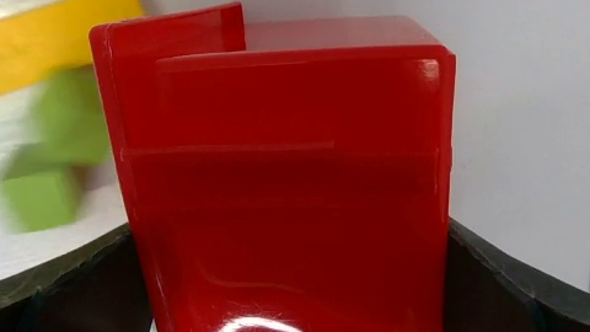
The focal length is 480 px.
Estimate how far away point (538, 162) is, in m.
0.31
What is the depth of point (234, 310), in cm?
11.9
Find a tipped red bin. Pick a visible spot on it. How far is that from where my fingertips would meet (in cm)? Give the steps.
Where the fingertips would meet: pixel (296, 224), depth ≈ 14.9 cm
Tipped red bin: pixel (280, 215), depth ≈ 11.0 cm
Ahead = object depth - fingertip depth = 11.0 - 14.9 = -3.9 cm
Right of the fingertips ≈ -0.2 cm
Down from the fingertips ≈ -0.7 cm
Total distance = sqrt(ahead^2 + right^2 + down^2) = sqrt((-3.9)^2 + (-0.2)^2 + (-0.7)^2) = 4.0 cm
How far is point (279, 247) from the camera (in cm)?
11.2
